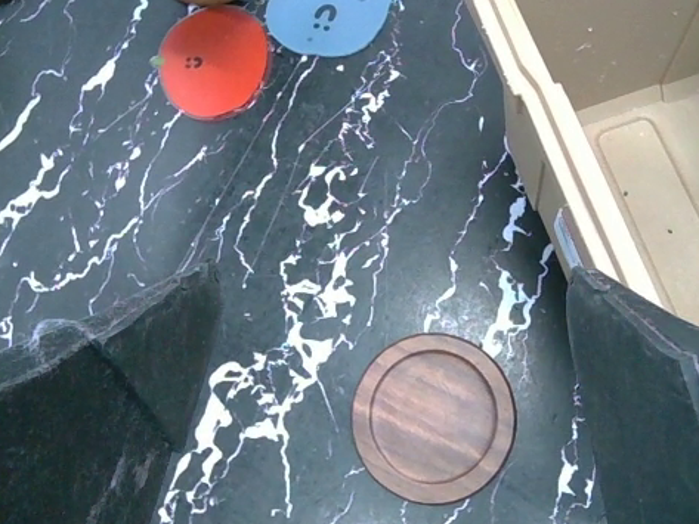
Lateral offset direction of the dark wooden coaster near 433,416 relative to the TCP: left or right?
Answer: right
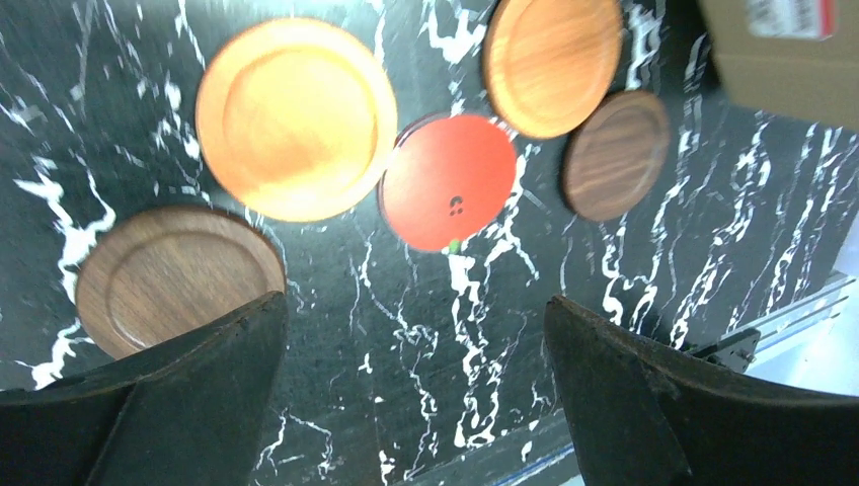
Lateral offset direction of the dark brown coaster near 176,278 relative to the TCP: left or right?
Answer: left
